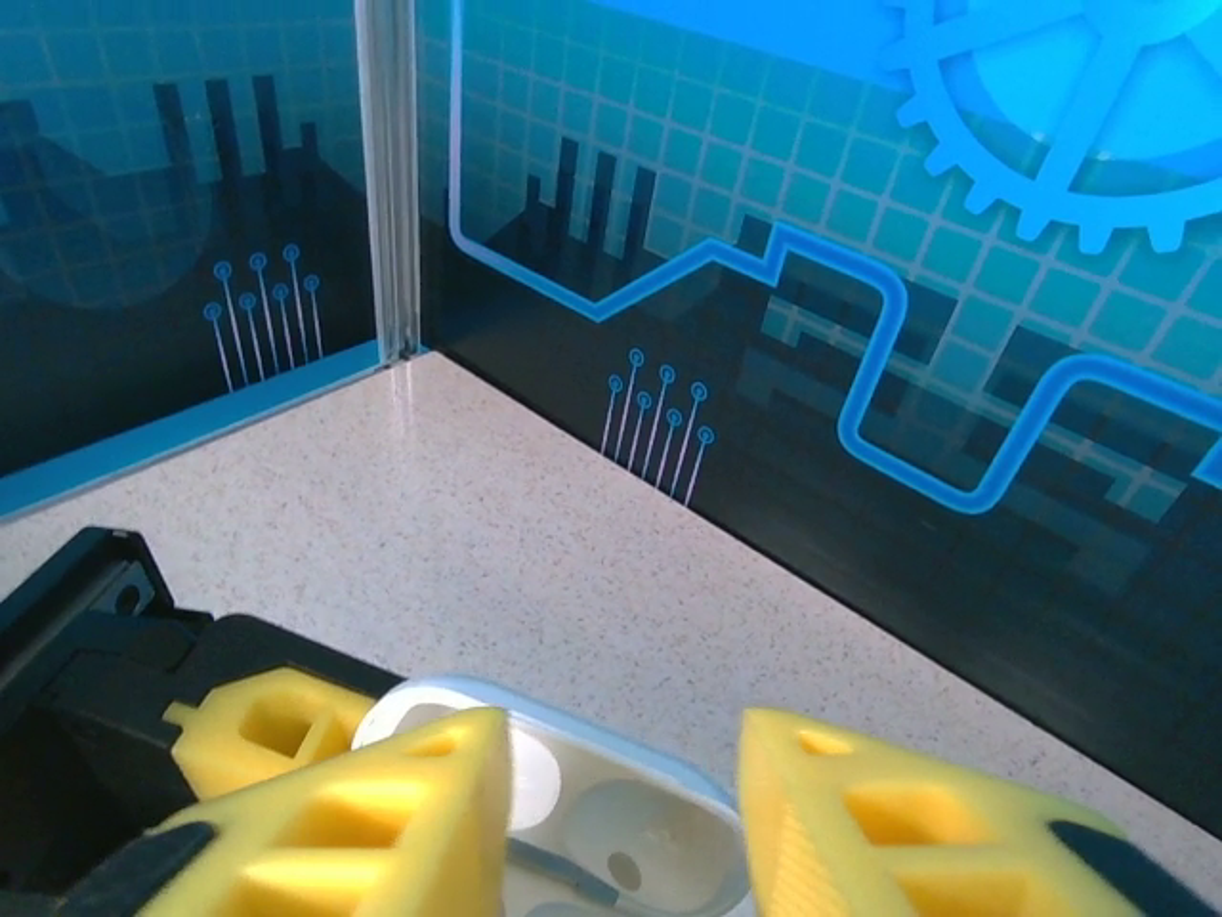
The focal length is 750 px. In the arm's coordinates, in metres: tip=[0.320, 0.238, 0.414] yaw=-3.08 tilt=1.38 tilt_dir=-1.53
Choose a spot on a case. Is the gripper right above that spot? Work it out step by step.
Case: pixel (640, 849)
Where the gripper would land: (610, 796)
Gap right in the image ≈ 0.006 m
Gap up in the image ≈ -0.002 m
Image right, in the arm's axes = (cos(yaw), sin(yaw)) = (cos(-3.08), sin(-3.08)) = (-0.998, -0.062)
Image up, in the arm's axes = (-sin(yaw), cos(yaw)) = (0.062, -0.998)
Move = gap right × image right + gap up × image up = 0.006 × (-0.998, -0.062) + (-0.002) × (0.062, -0.998) = (-0.006, 0.002) m
Target = tip + move = (0.320, 0.238) + (-0.006, 0.002) = (0.314, 0.240) m
Length of the move = √((-0.006)² + 0.002²) = 0.006 m
Lined up (within 0.02 m)? 0.006 < 0.02, so yes
